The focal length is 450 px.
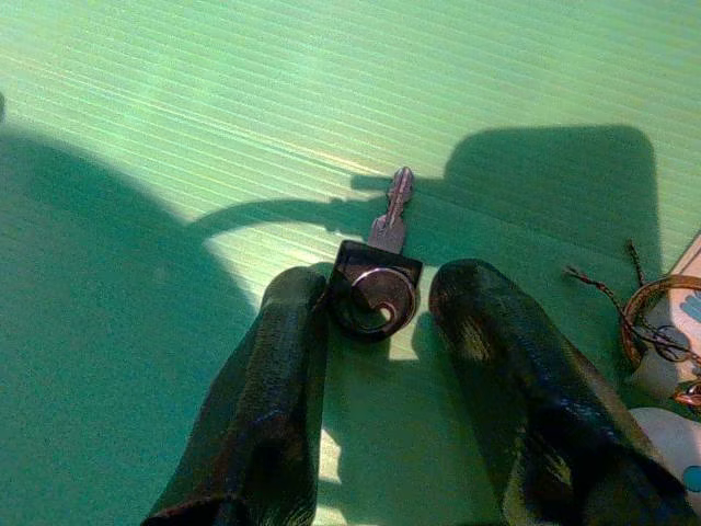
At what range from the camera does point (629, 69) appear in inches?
4.38

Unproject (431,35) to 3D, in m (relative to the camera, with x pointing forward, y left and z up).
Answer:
(0.118, -0.021, 0.060)

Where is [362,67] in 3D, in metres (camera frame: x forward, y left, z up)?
(0.118, -0.003, 0.052)

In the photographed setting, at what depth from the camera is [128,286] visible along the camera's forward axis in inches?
4.72

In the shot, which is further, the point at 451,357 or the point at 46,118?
the point at 46,118

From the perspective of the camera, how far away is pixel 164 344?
0.385 feet

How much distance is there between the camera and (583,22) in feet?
0.370

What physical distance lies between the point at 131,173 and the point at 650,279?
13.8cm

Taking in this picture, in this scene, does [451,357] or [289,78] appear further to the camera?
[289,78]

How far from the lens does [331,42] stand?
0.120m

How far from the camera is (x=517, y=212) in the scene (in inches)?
4.50

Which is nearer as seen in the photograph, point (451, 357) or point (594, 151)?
point (451, 357)

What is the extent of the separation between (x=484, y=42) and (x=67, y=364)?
5.53 inches

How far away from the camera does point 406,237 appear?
0.387 ft

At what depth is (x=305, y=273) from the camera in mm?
115

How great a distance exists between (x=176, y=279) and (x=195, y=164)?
0.105 feet

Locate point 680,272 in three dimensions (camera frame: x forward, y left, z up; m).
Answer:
(0.105, -0.079, -0.003)

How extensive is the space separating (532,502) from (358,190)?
0.262 feet

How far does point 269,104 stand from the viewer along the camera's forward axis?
4.73 inches

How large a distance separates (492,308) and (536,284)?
0.143 feet
